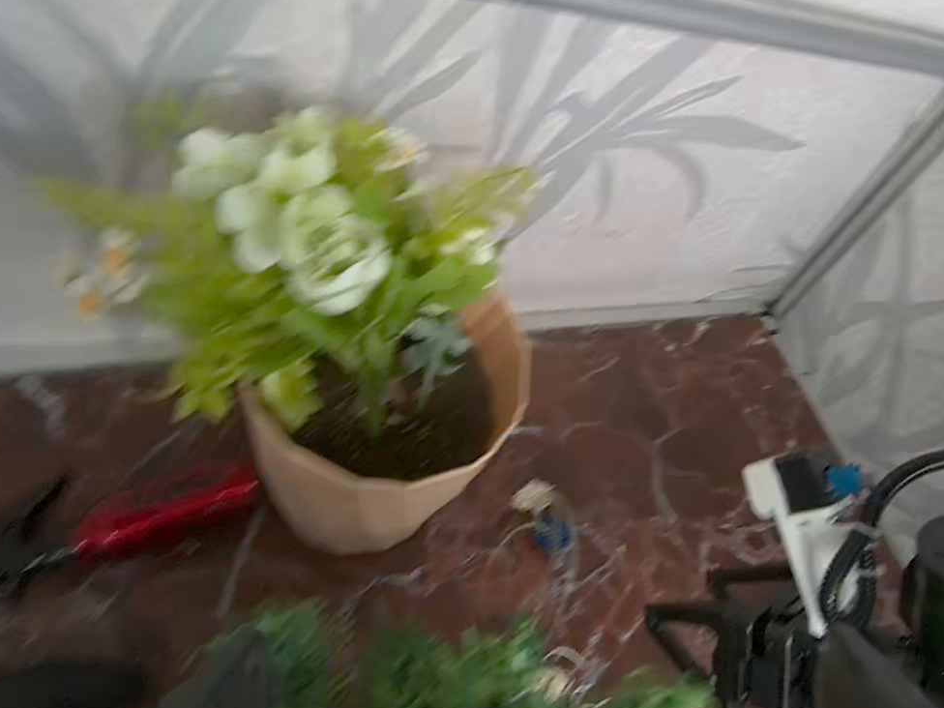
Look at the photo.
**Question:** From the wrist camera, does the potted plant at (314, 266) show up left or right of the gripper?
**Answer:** left

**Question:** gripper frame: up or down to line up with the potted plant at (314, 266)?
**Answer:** down

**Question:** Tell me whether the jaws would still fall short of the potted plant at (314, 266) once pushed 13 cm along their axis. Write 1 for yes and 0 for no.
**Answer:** 1

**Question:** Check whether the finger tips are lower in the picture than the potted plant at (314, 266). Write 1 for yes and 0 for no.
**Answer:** 1

